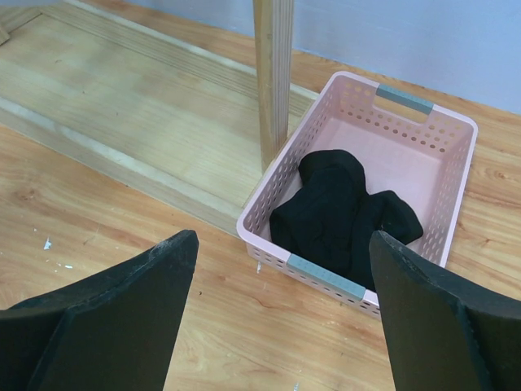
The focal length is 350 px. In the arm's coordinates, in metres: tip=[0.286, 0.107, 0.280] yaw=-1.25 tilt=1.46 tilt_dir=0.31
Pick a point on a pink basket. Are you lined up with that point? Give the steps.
Pink basket: pixel (413, 155)
Going straight down, the gripper lands at: (270, 354)
Error right in the picture: about 0.205 m
Error up in the picture: about 0.281 m
Picture right, in the arm's axes = (cos(yaw), sin(yaw)) = (cos(-1.25), sin(-1.25)) = (0.315, -0.949)
Picture up, in the arm's axes = (-sin(yaw), cos(yaw)) = (0.949, 0.315)
Move = error right * picture right + error up * picture up = 0.205 * (0.315, -0.949) + 0.281 * (0.949, 0.315) = (0.331, -0.106) m
New position = tip + move = (0.286, 0.107) + (0.331, -0.106) = (0.617, 0.001) m
Length of the move = sqrt(0.331^2 + (-0.106)^2) = 0.348 m
Lined up (within 0.02 m)? 0.348 >= 0.02, so no
